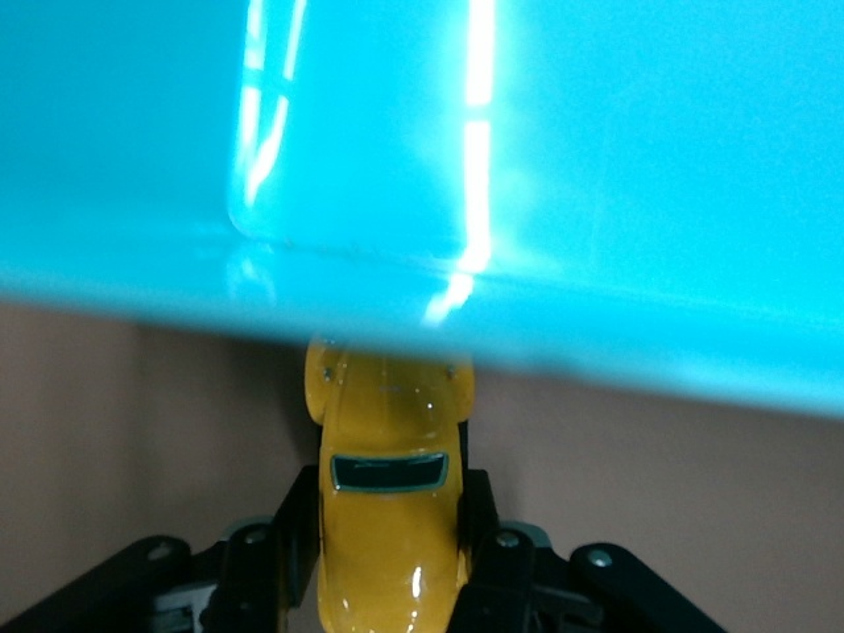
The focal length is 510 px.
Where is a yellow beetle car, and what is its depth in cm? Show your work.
Location: (391, 414)
Edge pixels: (319, 487), (462, 487)
Apparent size = 462 - 319 = 143 px
True size ≈ 3.7 cm
Depth = focal length × true size / apparent size = 510 × 3.7 / 143 = 13.2 cm
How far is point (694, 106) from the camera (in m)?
0.166
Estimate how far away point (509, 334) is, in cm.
17.2
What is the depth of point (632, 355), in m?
0.177
